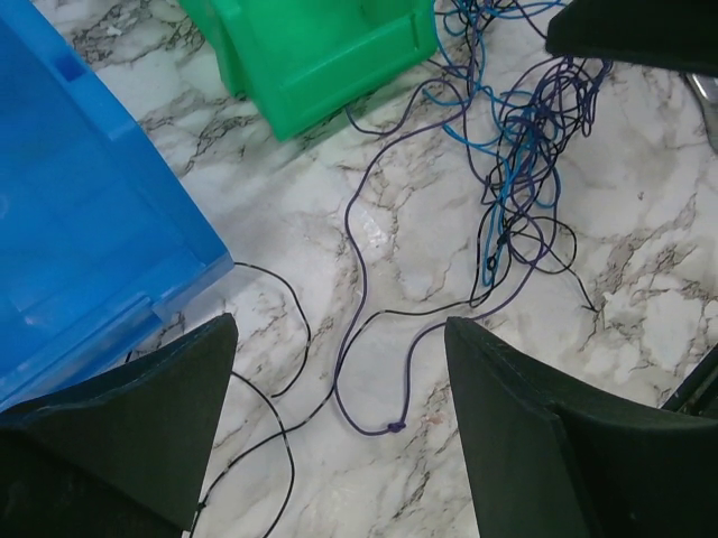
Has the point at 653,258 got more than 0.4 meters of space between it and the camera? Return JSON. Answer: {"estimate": false}
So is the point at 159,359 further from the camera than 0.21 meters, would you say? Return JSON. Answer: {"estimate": false}
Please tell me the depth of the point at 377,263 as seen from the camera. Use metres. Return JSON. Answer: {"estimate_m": 0.27}
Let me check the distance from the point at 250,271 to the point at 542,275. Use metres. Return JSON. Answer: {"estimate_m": 0.18}
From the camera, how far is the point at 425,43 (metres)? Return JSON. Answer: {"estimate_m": 0.27}
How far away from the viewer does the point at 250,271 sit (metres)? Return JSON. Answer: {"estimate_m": 0.25}
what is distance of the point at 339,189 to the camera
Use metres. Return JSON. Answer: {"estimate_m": 0.27}
